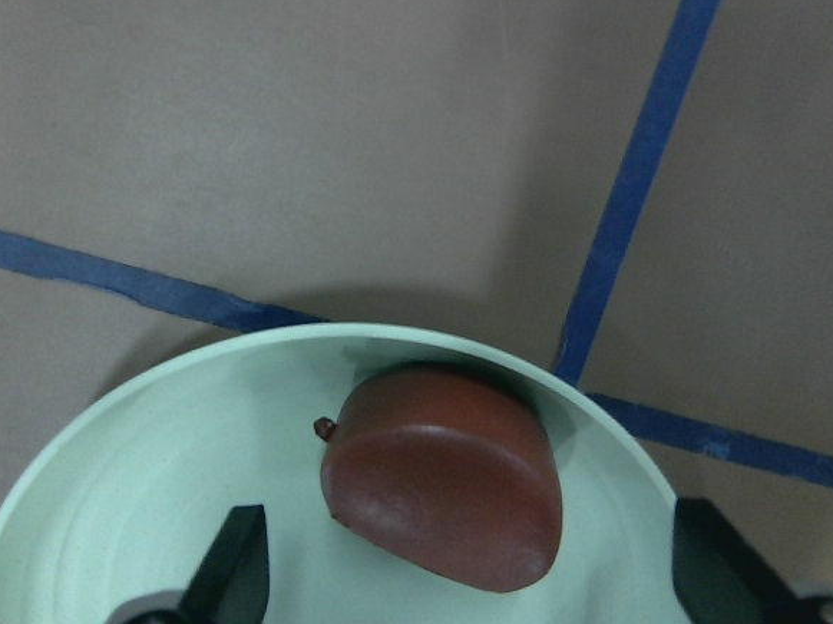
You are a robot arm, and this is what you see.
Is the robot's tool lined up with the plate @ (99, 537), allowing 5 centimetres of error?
No.
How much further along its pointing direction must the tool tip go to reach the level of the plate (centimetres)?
~2.2 centimetres.
